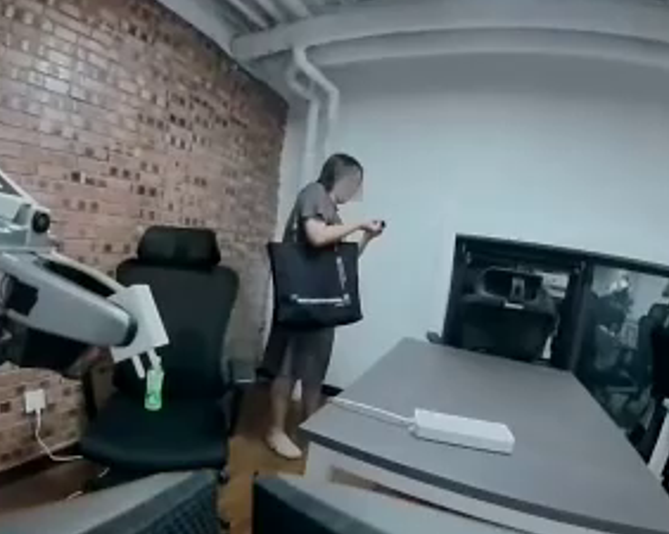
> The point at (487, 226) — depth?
2.30 m
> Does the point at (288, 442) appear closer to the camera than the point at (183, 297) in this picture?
no
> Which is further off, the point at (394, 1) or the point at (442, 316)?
the point at (442, 316)
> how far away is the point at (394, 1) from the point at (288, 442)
2.41 m
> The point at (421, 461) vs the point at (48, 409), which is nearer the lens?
the point at (421, 461)
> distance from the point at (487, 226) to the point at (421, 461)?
1.97 m
